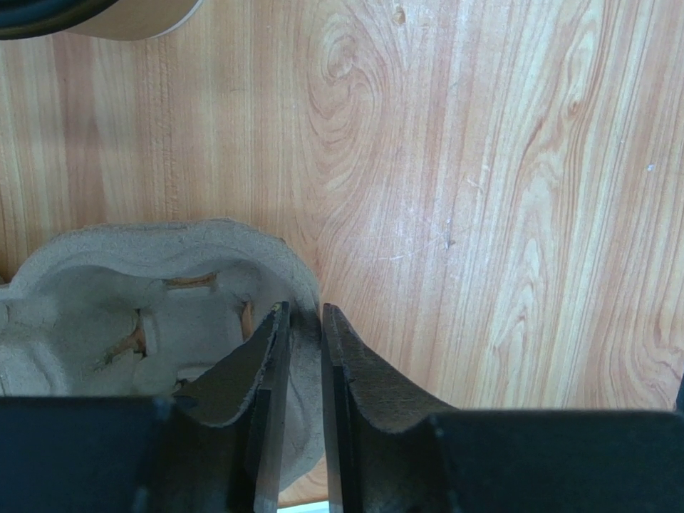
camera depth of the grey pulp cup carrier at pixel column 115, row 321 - 16.6 cm
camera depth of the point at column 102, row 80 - 16.8 cm
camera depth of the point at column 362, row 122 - 18.1 cm
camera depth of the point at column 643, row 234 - 20.3 cm
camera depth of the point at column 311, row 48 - 17.2 cm
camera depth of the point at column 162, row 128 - 17.4 cm
